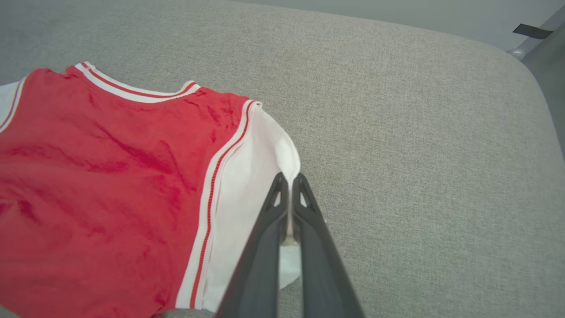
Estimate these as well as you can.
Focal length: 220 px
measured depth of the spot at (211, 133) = 20.6 centimeters
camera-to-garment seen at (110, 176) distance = 19.2 centimeters
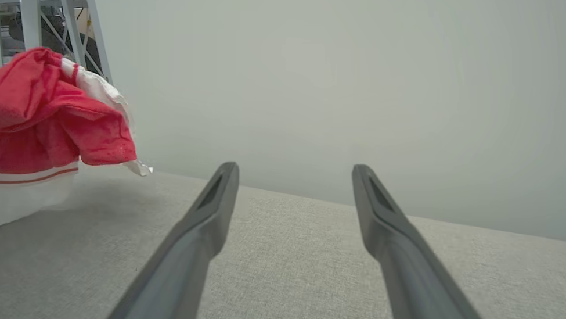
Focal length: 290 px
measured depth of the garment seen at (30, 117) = 22.5 centimeters
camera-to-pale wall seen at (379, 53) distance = 47.4 centimeters
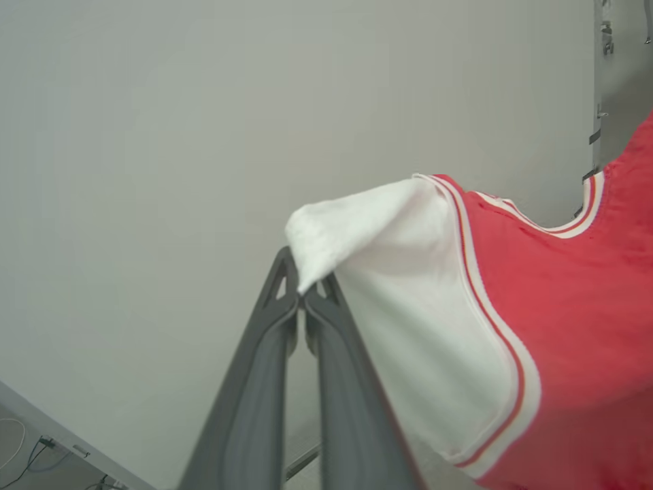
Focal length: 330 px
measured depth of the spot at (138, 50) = 28.7 centimeters
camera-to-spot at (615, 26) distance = 59.1 centimeters
